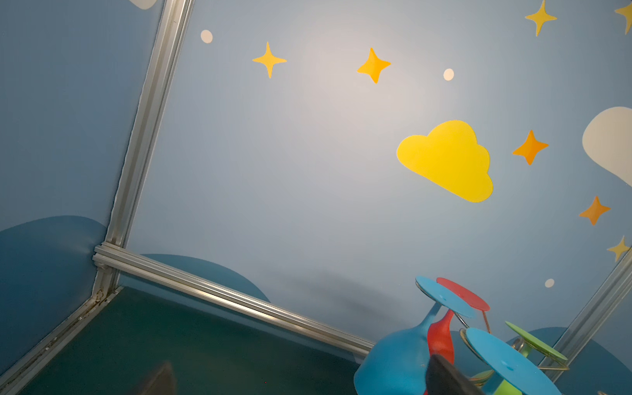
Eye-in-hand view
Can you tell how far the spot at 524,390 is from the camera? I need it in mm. About 199 millimetres
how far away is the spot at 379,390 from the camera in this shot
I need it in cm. About 31.9 centimetres
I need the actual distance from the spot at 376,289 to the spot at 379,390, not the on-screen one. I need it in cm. About 33.9 centimetres
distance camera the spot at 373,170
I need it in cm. About 57.9 centimetres
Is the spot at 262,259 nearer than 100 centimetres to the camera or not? Yes
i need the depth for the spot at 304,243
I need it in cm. About 59.7 centimetres
